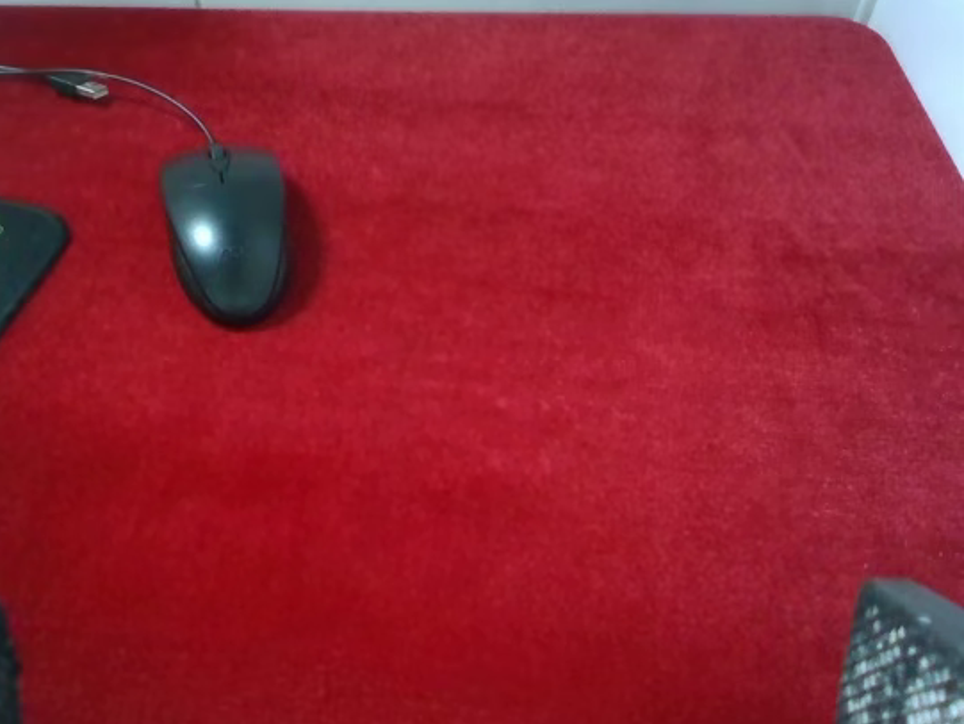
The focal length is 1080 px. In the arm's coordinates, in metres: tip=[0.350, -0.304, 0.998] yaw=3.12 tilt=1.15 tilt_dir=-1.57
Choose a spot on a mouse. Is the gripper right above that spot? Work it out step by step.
Mouse: pixel (228, 232)
Spot straight below the gripper: below the picture
Offset right in the picture ≈ -0.073 m
Offset up in the picture ≈ 0.316 m
Picture right, in the arm's axes = (cos(yaw), sin(yaw)) = (cos(3.12), sin(3.12)) = (-1.000, 0.022)
Picture up, in the arm's axes = (-sin(yaw), cos(yaw)) = (-0.022, -1.000)
Move = offset right * picture right + offset up * picture up = -0.073 * (-1.000, 0.022) + 0.316 * (-0.022, -1.000) = (0.066, -0.318) m
New position = tip + move = (0.350, -0.304) + (0.066, -0.318) = (0.416, -0.622) m
Distance to move = sqrt(0.066^2 + (-0.318)^2) = 0.325 m
Lined up (within 0.02 m)? 0.325 >= 0.02, so no
